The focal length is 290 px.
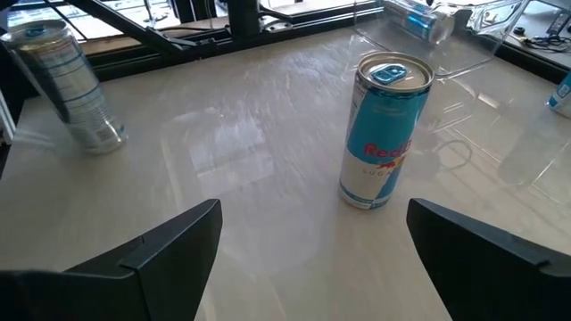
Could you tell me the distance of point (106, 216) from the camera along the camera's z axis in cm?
28.2

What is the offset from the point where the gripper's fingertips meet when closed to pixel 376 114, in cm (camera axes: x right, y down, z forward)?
(4.9, -5.1, 9.1)

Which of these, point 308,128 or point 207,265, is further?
point 308,128

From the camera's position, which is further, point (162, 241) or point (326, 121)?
point (326, 121)

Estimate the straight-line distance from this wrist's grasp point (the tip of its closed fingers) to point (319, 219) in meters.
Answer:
0.171

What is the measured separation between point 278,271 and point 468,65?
0.461 meters

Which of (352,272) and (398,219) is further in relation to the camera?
(398,219)

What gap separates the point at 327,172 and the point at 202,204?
0.228m

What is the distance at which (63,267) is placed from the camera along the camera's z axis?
0.246 m

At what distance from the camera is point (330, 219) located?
27.5 centimetres

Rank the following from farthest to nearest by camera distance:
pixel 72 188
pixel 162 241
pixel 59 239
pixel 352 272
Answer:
pixel 72 188 > pixel 59 239 > pixel 352 272 > pixel 162 241

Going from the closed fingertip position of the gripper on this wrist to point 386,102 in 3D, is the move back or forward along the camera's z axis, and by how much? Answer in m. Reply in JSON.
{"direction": "forward", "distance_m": 0.083}

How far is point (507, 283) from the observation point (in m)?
0.063

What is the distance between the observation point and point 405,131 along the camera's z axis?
20.8 cm

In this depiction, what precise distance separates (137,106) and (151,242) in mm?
400

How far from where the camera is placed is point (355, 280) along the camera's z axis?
9.21 inches

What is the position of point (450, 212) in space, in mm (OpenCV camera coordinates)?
(50, 16, 90)

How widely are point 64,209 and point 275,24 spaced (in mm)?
455

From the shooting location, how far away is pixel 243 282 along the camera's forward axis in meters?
0.235

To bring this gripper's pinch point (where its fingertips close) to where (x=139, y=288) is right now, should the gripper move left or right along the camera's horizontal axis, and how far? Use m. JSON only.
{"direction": "left", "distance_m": 0.042}

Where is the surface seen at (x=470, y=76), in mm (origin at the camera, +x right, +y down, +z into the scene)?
(284, -134, 452)

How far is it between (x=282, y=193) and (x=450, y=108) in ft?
0.882

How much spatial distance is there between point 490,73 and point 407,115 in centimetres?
37.0

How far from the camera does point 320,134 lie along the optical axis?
361 mm

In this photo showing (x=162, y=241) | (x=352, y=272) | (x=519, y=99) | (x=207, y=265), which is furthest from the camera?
(x=519, y=99)

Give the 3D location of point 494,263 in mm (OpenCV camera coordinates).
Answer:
(47, 24, 67)

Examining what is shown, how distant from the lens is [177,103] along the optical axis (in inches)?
16.32
